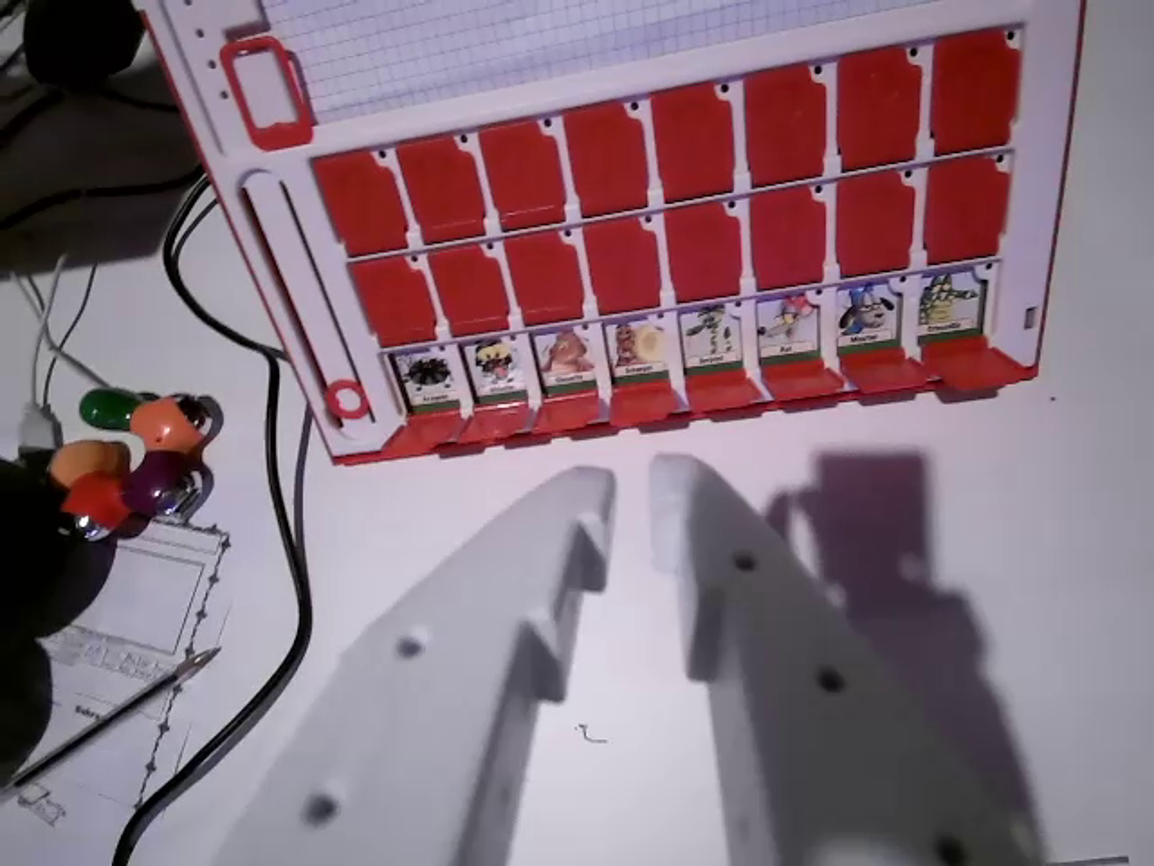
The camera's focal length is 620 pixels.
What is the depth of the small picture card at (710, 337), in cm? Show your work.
Actual size ≈ 3.0 cm
Edges: (707, 305), (715, 371)
Apparent size = √((715 − 707)² + (371 − 305)²) = 66 px
Distance = focal length × actual size / apparent size = 620 × 3.0 / 66 = 28.2 cm
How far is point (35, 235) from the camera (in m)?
0.374
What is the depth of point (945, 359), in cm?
24.8
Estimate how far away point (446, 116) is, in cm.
22.1
